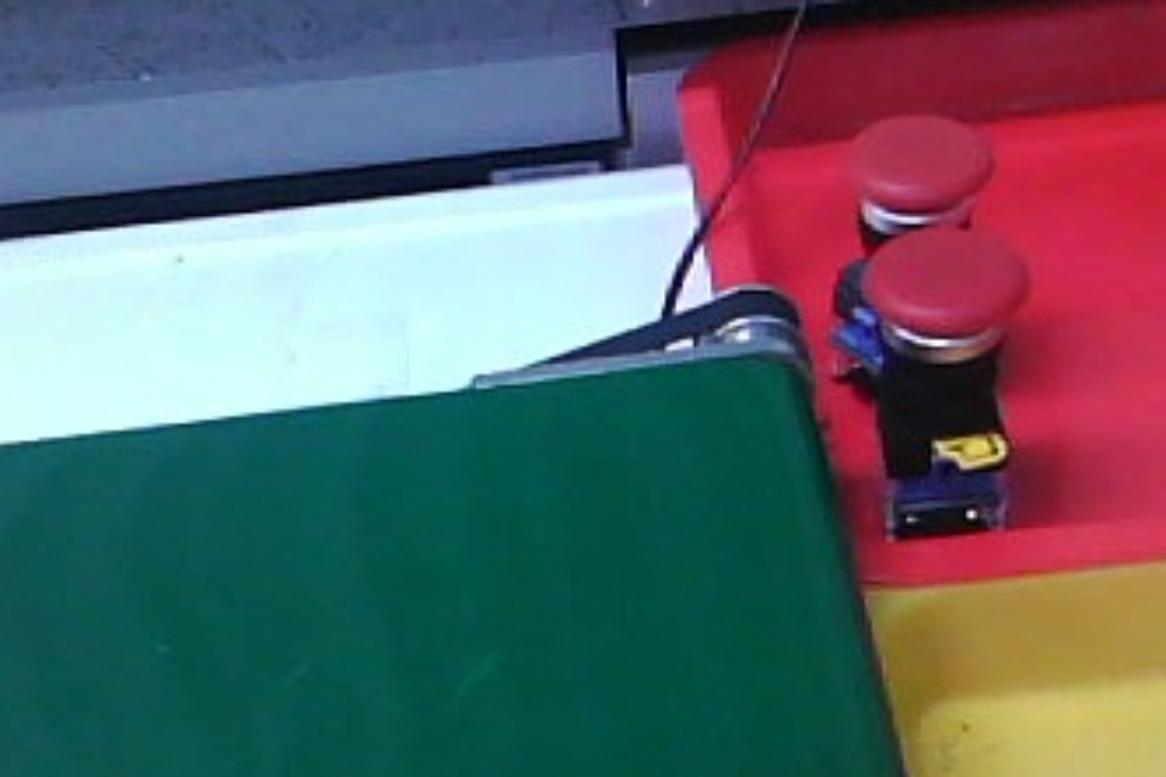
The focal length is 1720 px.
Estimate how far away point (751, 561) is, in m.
0.354
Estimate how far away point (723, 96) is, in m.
0.564
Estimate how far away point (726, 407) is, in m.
0.388
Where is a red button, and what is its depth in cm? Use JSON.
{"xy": [940, 281], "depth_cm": 40.1}
